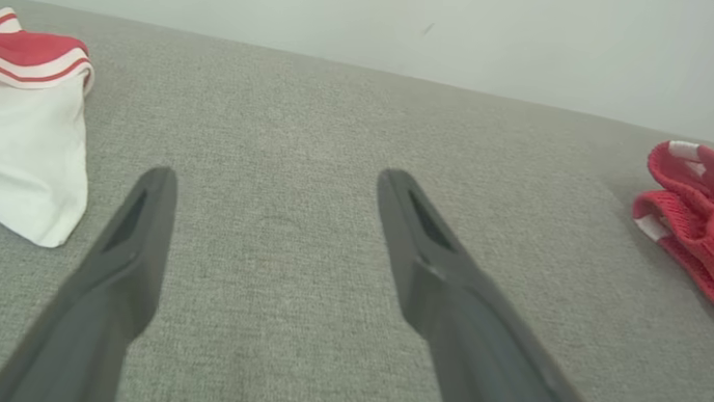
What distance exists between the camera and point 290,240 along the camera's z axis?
9.35 inches

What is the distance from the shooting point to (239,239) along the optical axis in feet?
0.745

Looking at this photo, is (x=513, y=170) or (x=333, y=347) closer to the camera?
(x=333, y=347)

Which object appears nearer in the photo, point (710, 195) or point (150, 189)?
point (150, 189)

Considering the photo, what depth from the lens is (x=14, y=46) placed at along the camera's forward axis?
0.776 ft

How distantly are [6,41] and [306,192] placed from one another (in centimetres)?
18.2

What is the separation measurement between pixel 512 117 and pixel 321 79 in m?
0.166

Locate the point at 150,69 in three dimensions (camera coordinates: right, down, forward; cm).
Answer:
(-14.1, -9.2, 32.4)

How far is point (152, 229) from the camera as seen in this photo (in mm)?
84

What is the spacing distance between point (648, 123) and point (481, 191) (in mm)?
590

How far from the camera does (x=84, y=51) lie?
0.259 metres

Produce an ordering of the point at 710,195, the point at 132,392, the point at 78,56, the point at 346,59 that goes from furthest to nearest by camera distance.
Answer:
1. the point at 346,59
2. the point at 710,195
3. the point at 78,56
4. the point at 132,392

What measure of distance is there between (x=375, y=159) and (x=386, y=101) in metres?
0.097

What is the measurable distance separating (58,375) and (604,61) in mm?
782

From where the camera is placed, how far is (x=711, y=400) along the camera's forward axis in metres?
0.258

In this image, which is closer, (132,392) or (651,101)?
(132,392)

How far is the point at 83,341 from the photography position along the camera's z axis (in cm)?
6.4

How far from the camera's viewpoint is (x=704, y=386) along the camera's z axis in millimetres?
263

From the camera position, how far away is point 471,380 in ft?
0.234

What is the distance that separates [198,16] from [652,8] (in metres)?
0.571

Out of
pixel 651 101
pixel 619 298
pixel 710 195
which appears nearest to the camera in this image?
pixel 619 298

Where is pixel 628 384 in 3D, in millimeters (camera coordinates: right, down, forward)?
(117, 80, 246)

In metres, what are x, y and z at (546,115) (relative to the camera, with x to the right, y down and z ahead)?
(0.166, -0.077, 0.478)
